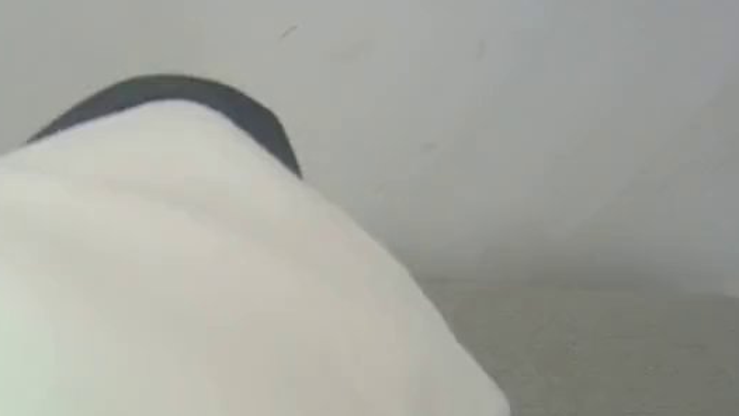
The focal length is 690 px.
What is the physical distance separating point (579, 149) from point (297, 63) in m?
0.249

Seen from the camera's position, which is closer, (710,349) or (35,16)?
(35,16)

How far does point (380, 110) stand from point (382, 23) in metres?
0.072

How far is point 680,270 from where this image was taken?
77.9 cm

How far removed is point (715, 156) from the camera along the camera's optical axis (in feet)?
2.154

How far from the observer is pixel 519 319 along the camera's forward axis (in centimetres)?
57.3

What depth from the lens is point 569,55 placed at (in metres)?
0.539

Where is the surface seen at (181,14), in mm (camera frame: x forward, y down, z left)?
(443, -123, 117)

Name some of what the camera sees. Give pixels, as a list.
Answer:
- white cloth (128, 377)

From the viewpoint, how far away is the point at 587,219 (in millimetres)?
686

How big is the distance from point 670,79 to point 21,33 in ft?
1.493

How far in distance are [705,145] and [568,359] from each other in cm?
20.7

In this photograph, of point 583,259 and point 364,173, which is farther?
point 583,259

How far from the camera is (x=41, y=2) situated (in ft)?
1.347

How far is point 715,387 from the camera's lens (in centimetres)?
64.4

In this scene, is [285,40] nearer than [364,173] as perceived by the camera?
Yes

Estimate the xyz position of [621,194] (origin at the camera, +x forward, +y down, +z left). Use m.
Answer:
(0.668, -0.008, -0.207)

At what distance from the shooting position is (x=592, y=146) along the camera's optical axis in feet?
2.018
